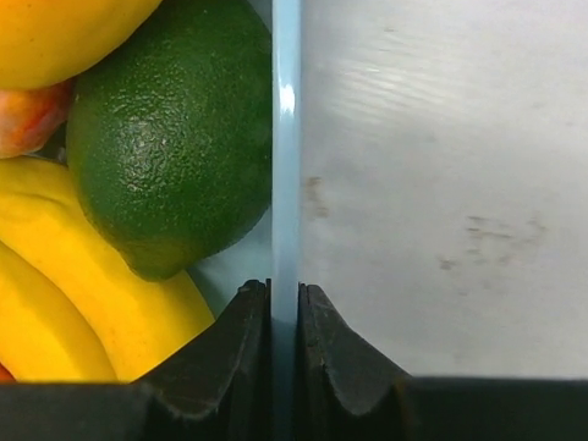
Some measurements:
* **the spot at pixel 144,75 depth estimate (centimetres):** 12.6
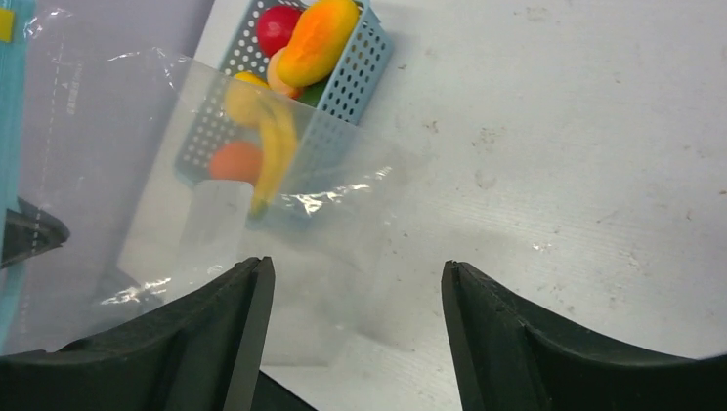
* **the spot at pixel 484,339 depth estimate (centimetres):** 9.9
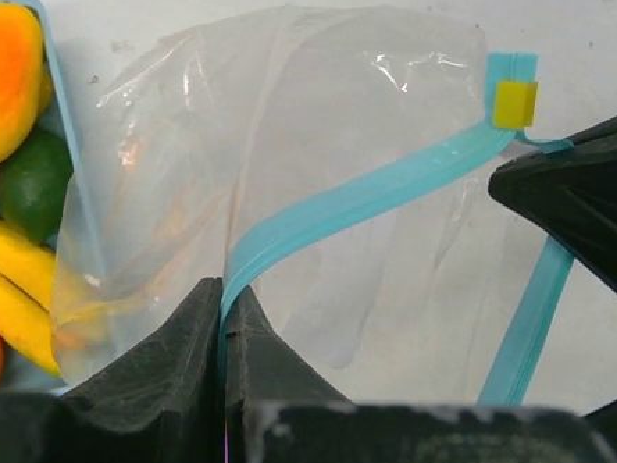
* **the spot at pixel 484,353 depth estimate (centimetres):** 50.1
